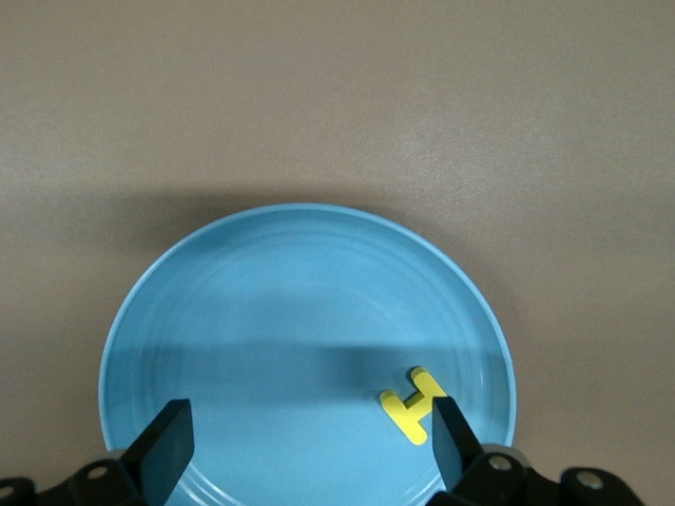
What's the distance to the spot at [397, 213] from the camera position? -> 8.1 inches.
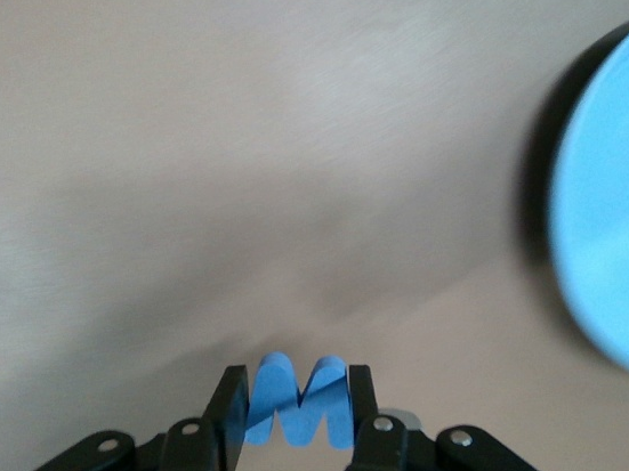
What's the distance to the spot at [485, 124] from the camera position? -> 8.4 inches.
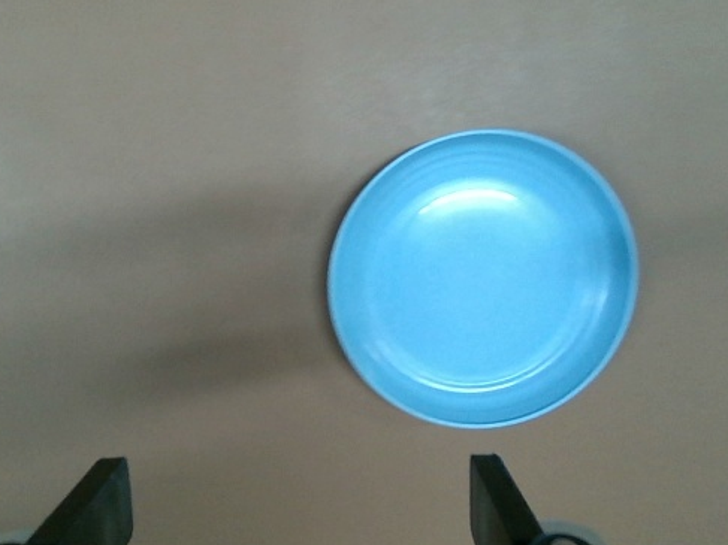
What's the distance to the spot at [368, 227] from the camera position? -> 15.0 inches.
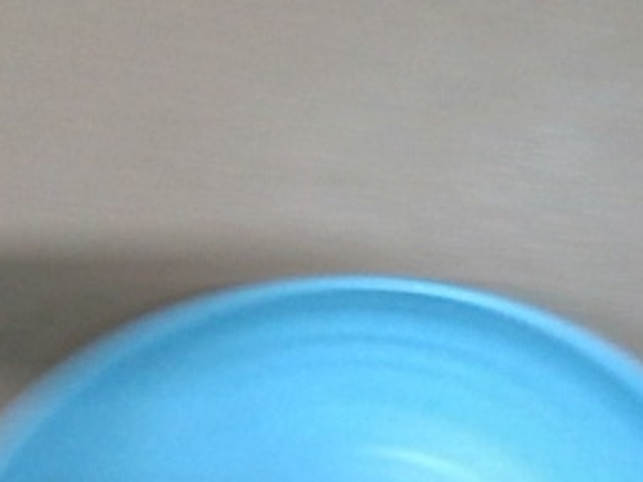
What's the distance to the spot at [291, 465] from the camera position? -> 8.5 inches.
